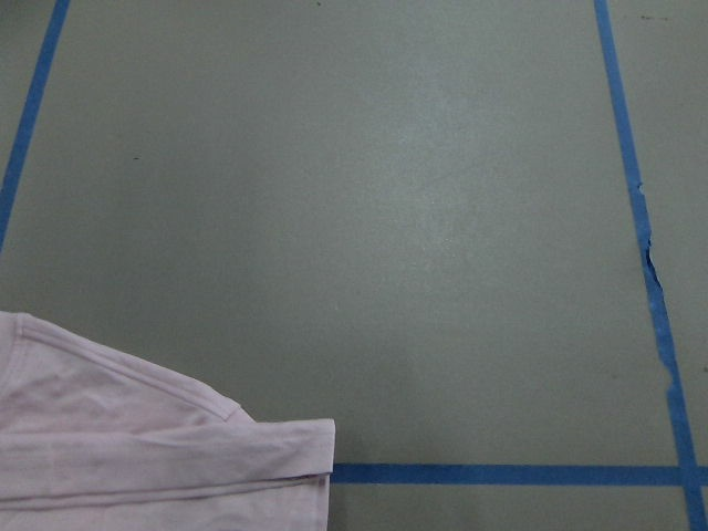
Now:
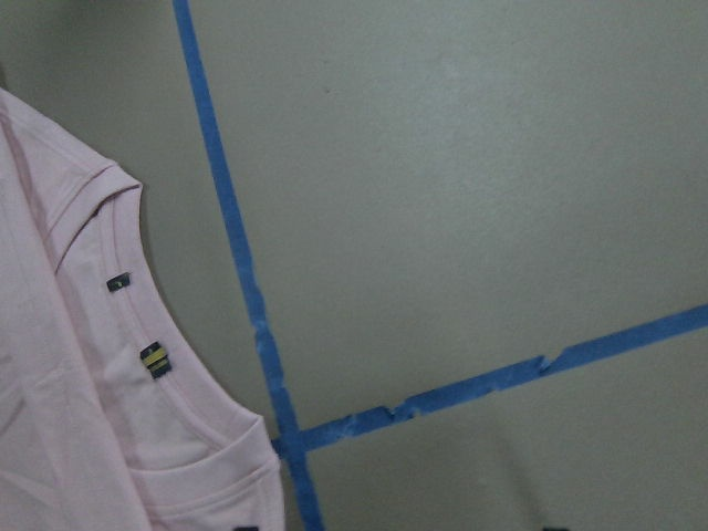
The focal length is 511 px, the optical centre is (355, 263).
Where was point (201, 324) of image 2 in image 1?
out of view
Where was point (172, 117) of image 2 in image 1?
out of view
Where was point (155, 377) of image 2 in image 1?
out of view
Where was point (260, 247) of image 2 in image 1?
out of view
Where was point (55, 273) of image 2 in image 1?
out of view
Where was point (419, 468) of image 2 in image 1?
out of view
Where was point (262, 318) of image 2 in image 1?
out of view
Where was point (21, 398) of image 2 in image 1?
out of view
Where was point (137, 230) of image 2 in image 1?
out of view
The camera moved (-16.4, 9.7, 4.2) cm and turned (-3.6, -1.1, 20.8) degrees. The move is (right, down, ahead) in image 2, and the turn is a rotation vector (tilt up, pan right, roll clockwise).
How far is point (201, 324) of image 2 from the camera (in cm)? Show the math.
Same point in image 1: out of view, so can't triangulate
Depth ≈ 24.6 cm
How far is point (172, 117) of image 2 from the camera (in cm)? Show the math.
Same point in image 1: out of view, so can't triangulate
Depth ≈ 28.2 cm
